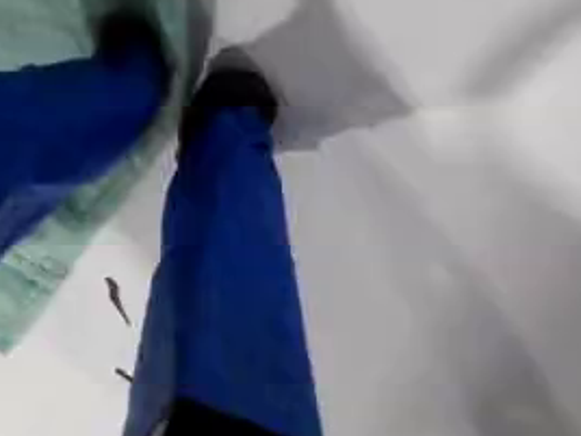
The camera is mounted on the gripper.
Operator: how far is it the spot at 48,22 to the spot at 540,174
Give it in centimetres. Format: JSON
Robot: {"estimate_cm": 7.0}
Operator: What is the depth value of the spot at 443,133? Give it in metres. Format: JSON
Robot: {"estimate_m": 0.142}
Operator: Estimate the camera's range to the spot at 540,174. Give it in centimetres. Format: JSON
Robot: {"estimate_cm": 14.3}
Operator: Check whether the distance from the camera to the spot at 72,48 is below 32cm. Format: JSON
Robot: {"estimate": true}
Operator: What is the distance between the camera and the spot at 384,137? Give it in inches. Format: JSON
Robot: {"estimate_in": 5.7}
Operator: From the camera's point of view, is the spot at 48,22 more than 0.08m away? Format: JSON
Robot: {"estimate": true}
